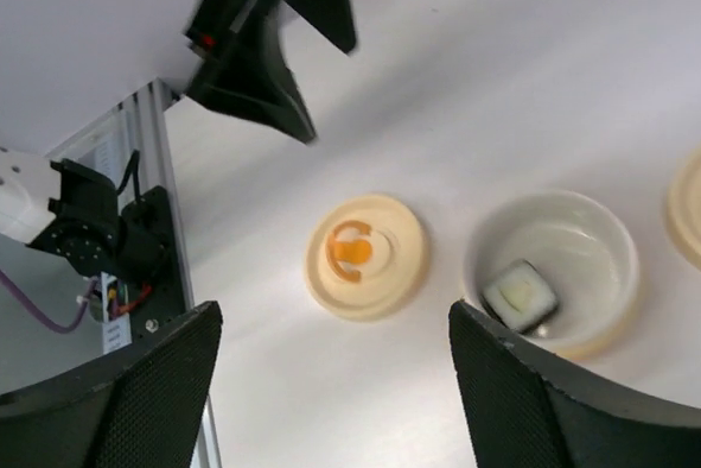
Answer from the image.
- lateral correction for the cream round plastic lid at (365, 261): right by 2.4 cm
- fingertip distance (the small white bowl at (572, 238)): 27.1 cm
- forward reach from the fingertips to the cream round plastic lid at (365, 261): 17.2 cm
